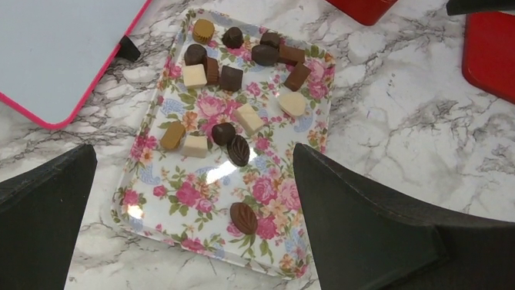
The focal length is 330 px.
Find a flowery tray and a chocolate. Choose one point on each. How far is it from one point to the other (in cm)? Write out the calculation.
Flowery tray: at (178, 193), depth ~ 36.2 cm
Chocolate: at (239, 146), depth ~ 37.9 cm
Offset across the image ~ 8.3 cm
Depth offset = 37.9 - 36.2 = 1.7 cm
Straight-line distance = sqrt(offset across the image**2 + depth offset**2) = sqrt(8.3**2 + 1.7**2) = 8.5 cm
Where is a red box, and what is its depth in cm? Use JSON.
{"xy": [361, 1], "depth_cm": 48.3}
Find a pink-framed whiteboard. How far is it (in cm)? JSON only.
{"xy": [17, 0], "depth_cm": 30.7}
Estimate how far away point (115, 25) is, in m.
0.388
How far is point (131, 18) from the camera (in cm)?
40.6
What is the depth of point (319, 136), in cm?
41.3
